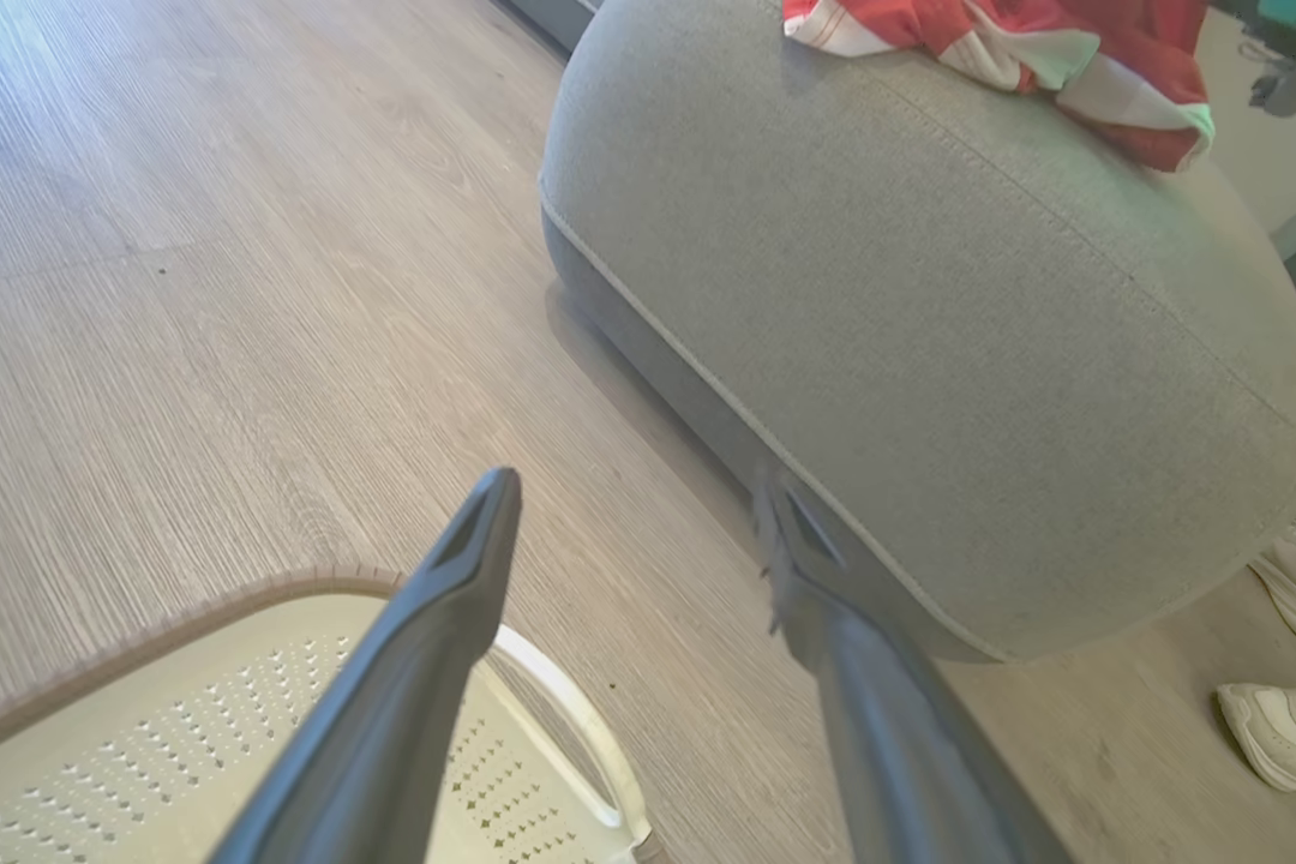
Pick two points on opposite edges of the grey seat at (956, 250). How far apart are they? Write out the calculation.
Real size: about 27.6 cm
Edge pixels: (791, 470), (1059, 114)
Size in the image = sqrt((1059 - 791)^2 + (470 - 114)^2) = 446 px
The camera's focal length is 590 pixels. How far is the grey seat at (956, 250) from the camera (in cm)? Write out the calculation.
Depth = focal length * real size / size in the image = 590 * 27.6 / 446 = 36.5 cm
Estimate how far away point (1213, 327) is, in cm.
28.6
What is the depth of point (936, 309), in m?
0.343
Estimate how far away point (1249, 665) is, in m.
0.761
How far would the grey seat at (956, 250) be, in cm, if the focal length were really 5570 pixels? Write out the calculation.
Depth = focal length * real size / size in the image = 5570 * 27.6 / 446 = 344.7 cm
